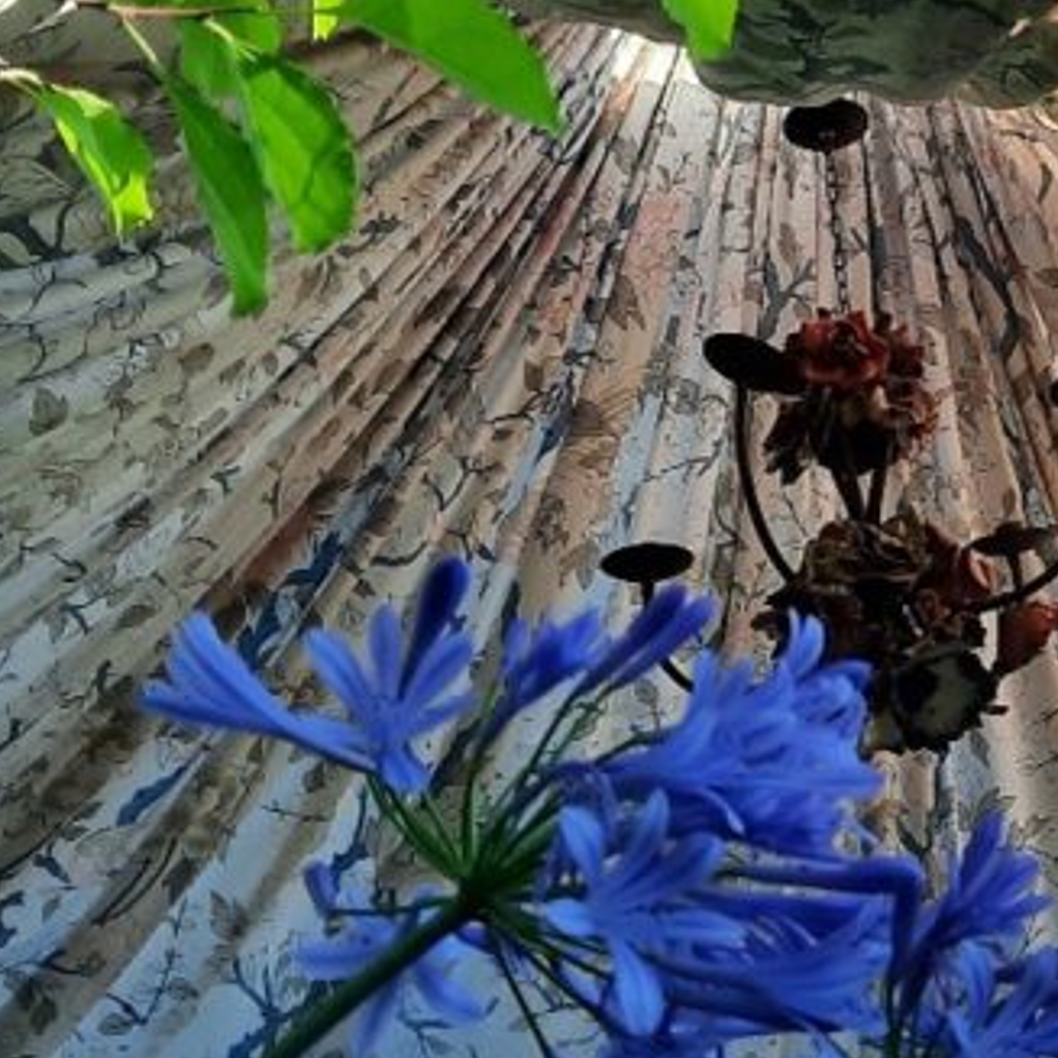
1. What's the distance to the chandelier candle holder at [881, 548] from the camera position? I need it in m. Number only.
3.43
